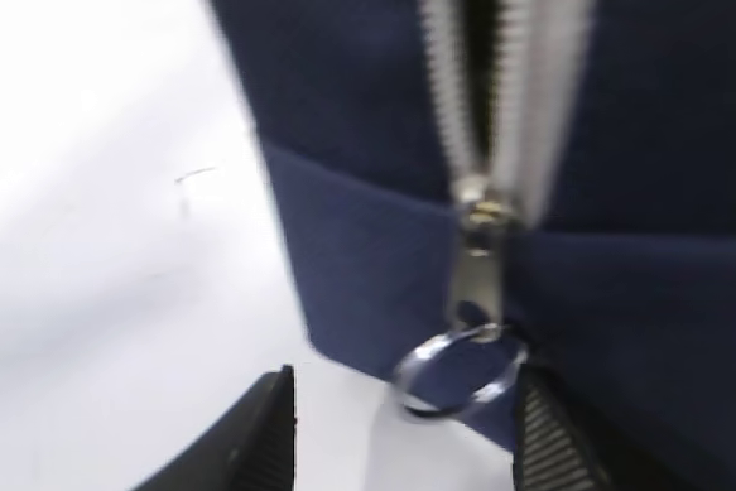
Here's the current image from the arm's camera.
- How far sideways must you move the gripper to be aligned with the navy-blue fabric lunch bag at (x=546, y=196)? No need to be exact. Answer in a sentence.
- The left/right gap between the gripper fingers and the navy-blue fabric lunch bag at (x=546, y=196) measures 2 centimeters right.
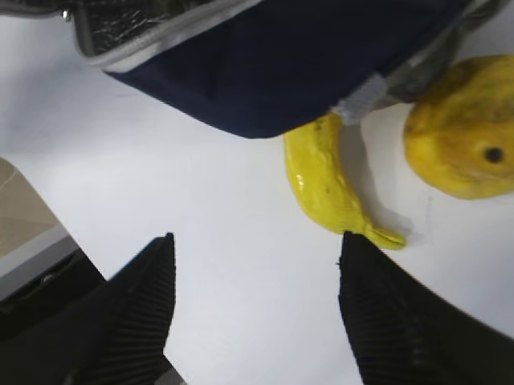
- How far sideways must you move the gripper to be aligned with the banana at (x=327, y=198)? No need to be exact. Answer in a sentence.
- The left/right gap between the gripper fingers and the banana at (x=327, y=198) measures 4 centimeters right.
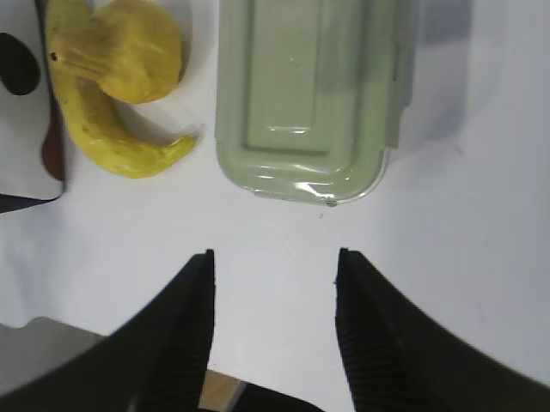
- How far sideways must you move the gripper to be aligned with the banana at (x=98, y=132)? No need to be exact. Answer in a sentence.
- The left/right gap between the gripper fingers and the banana at (x=98, y=132) measures 13 centimeters left.
